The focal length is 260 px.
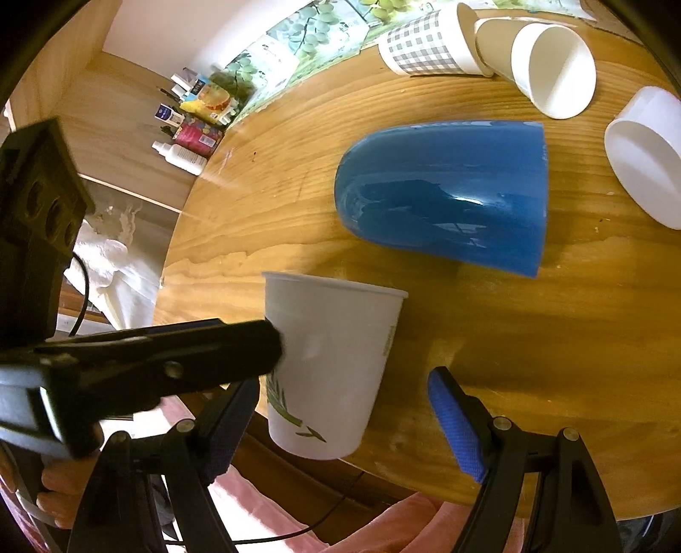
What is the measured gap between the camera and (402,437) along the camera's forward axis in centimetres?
12.9

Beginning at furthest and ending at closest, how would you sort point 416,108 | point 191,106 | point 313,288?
point 191,106, point 416,108, point 313,288

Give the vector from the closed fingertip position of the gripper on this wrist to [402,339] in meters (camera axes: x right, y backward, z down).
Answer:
(0.031, -0.012, -0.015)

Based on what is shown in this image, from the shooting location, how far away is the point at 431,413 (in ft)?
0.404

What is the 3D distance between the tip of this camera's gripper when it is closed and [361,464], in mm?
66

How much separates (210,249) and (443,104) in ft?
1.026

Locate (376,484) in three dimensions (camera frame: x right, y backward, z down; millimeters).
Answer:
(121, -825, 710)

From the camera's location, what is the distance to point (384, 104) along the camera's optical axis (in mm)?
184

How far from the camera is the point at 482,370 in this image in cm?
11.3

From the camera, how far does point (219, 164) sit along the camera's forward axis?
15.12 inches

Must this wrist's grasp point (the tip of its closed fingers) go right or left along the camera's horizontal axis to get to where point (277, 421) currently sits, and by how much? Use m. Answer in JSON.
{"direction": "left", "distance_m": 0.032}

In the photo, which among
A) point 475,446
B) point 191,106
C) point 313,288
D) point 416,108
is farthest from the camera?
point 191,106

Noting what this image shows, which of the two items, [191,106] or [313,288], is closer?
[313,288]

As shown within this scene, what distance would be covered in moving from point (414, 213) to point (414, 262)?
49 millimetres

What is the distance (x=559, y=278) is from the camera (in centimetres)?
9.7

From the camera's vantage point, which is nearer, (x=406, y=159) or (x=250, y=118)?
(x=406, y=159)

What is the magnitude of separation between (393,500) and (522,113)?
1.102 meters

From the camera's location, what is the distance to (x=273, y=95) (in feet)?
1.103

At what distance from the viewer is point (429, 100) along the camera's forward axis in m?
0.158

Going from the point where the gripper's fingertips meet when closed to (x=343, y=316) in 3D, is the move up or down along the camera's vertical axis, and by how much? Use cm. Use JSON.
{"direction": "up", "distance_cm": 3.1}

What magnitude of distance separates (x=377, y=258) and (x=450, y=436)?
0.111 m

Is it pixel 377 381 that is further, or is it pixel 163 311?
pixel 163 311

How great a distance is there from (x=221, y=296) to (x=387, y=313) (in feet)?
0.730

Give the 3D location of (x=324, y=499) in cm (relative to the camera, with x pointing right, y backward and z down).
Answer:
(-7.6, -76.2, 73.8)

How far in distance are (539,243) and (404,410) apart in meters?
0.107

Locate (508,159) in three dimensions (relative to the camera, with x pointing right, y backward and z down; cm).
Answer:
(5.7, -6.8, -4.9)

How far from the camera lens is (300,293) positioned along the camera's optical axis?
0.094m
